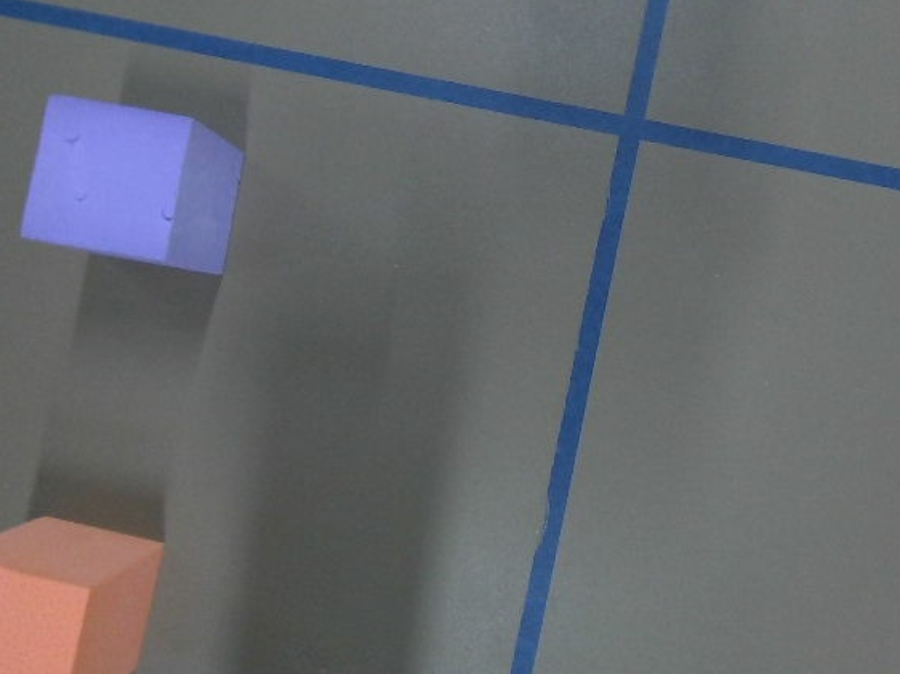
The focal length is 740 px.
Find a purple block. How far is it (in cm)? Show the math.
Position in the image: (135, 183)
Edge pixels: (120, 257), (148, 111)
Size in pixels = sqrt((148 - 120)^2 + (257 - 111)^2) = 149 px
Physical size: about 6.1 cm
Distance from the camera = focal length * physical size / size in pixels = 740 * 6.1 / 149 = 30.3 cm
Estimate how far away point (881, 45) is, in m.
0.357
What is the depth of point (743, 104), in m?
0.357
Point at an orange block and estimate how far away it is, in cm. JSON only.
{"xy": [68, 586], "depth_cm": 28.7}
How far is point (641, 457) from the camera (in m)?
0.350
